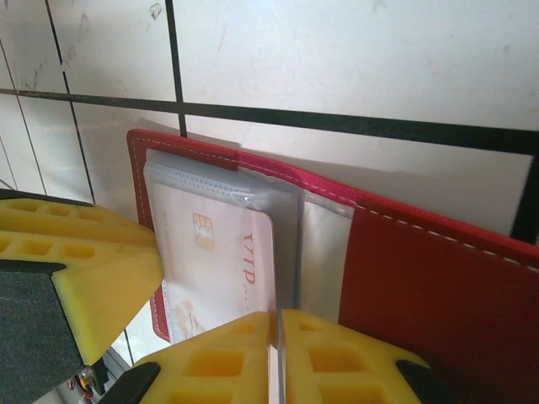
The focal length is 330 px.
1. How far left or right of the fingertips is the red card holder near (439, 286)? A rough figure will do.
3cm right, more or less.
